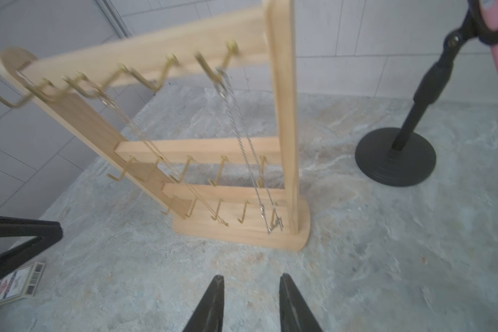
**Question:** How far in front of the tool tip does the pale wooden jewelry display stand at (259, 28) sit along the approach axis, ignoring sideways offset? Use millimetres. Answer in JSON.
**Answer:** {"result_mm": 48}

